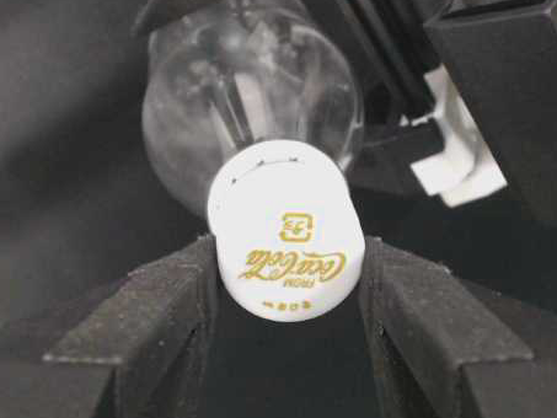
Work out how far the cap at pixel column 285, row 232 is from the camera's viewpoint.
15.7 cm.
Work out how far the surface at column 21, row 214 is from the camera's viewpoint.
34.6 cm.
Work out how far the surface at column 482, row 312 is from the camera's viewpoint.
10.4 cm.
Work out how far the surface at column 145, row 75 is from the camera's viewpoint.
32.7 cm.
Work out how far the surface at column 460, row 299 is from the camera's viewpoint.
11.0 cm.
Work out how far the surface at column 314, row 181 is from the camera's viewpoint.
15.5 cm.
